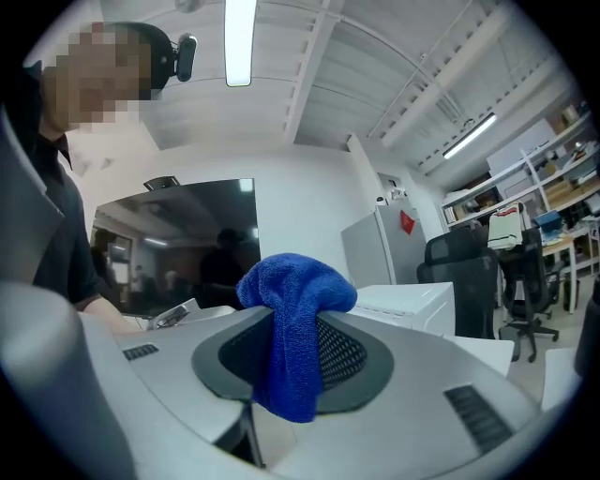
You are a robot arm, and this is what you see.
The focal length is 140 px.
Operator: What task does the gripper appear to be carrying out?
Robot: The gripper appears to be holding or moving a piece of fabric.
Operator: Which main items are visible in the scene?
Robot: A cloth, a dark screen, office chairs, shelves, a refrigerator and a person
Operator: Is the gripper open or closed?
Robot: It appears closed on the item
Operator: Relative to pixel (206,156), how far back does pixel (408,141) sit (m)?
Robot: 0.47 metres
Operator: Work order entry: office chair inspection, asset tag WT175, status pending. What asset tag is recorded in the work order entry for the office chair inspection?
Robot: The recorded asset tag is WT175.
Operator: Is pixel (181,264) less than 1 metre out from the lens?
Robot: Yes
